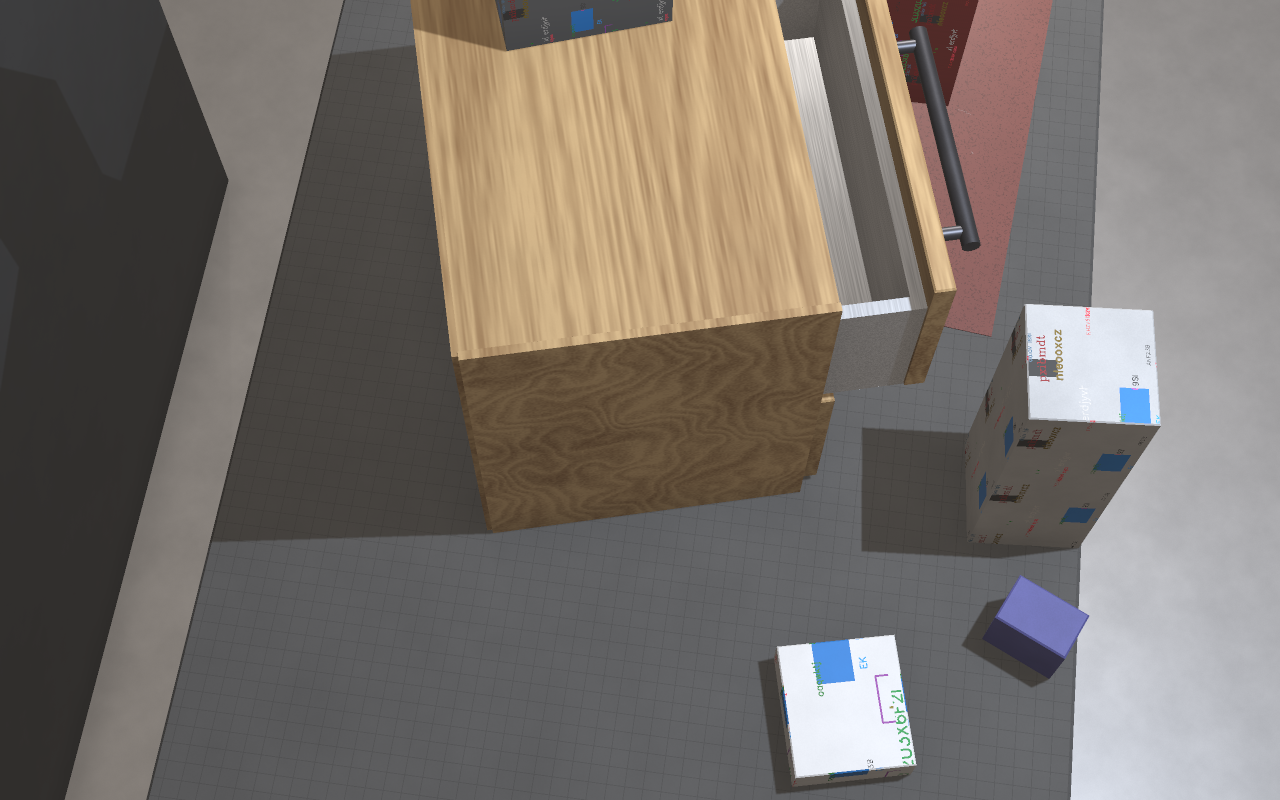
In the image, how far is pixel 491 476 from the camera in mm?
1089

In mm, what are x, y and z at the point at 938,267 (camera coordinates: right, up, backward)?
(158, 70, -971)

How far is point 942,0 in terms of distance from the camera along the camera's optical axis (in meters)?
1.200

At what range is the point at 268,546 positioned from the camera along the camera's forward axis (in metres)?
1.173

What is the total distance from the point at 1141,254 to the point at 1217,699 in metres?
0.507

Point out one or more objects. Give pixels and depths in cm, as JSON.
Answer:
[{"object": "block", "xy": [1035, 627], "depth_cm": 110.5}]

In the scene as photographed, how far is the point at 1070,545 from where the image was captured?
1171 millimetres

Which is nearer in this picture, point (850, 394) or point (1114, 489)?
point (1114, 489)

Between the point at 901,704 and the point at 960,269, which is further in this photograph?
the point at 960,269

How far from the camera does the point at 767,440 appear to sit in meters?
1.100

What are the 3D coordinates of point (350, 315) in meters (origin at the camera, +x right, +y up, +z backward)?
(-0.196, 0.057, -1.240)

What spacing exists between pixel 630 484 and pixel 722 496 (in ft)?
0.241

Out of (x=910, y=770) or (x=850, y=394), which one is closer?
(x=910, y=770)

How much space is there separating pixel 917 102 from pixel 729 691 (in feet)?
1.485

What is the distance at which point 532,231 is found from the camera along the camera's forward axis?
0.970 meters

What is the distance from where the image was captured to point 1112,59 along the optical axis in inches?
84.74

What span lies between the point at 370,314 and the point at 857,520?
13.97 inches

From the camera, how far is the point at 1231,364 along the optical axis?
1992 millimetres
